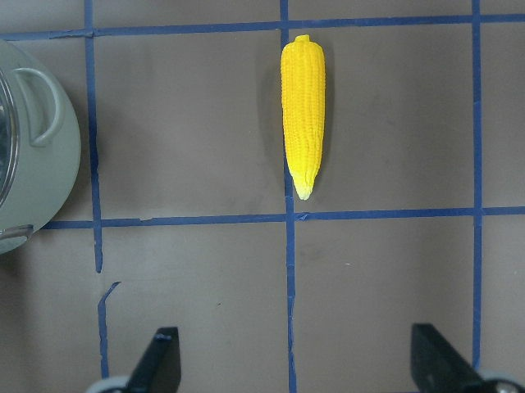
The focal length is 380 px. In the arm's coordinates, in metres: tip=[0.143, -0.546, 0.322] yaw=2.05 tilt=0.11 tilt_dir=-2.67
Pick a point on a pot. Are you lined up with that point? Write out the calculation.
Pot: at (38, 124)
Where the gripper would land: (276, 245)
Offset right in the image ≈ -0.227 m
Offset up in the image ≈ 0.136 m
Image right, in the arm's axes = (cos(yaw), sin(yaw)) = (cos(2.05), sin(2.05)) = (-0.461, 0.887)
Image up, in the arm's axes = (-sin(yaw), cos(yaw)) = (-0.887, -0.461)
Move = offset right × image right + offset up × image up = -0.227 × (-0.461, 0.887) + 0.136 × (-0.887, -0.461) = (-0.016, -0.264) m
New position = tip + move = (0.143, -0.546) + (-0.016, -0.264) = (0.127, -0.810) m
Length of the move = √((-0.016)² + (-0.264)²) = 0.264 m
Lined up (within 0.02 m)? 0.264 ≥ 0.02, so no
